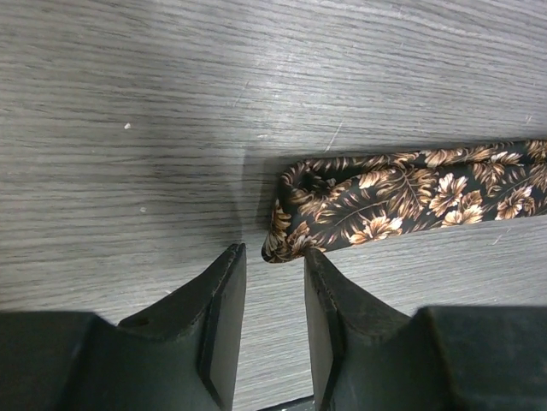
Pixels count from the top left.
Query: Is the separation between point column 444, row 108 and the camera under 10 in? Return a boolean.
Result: true
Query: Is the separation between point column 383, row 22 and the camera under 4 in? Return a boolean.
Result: false
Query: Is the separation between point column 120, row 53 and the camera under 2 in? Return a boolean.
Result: false
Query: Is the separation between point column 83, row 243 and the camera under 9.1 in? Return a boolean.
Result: true
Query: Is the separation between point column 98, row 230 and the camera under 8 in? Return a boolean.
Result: true
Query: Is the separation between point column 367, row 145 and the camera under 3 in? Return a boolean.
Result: false
